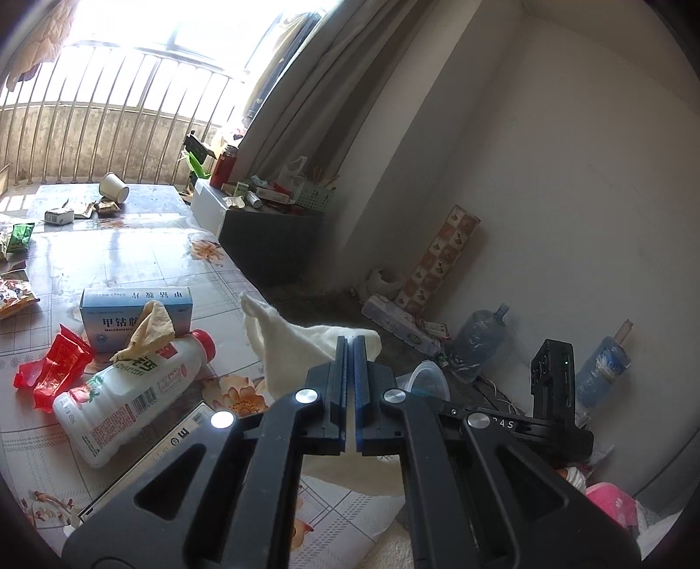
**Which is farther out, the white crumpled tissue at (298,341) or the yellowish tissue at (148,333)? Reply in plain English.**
My answer is the yellowish tissue.

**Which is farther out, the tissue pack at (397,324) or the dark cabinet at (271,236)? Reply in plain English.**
My answer is the tissue pack.

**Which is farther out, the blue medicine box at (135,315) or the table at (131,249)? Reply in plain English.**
My answer is the table.

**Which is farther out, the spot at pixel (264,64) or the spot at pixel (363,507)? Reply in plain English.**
My answer is the spot at pixel (264,64).

